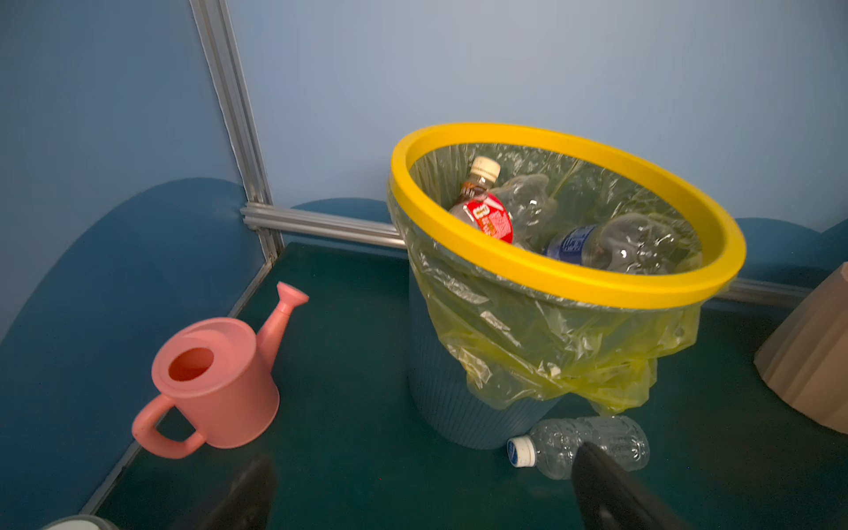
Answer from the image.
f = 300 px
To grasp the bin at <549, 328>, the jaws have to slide right.
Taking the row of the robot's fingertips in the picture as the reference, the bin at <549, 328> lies above it.
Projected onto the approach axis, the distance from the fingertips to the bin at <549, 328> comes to 9.1 cm.
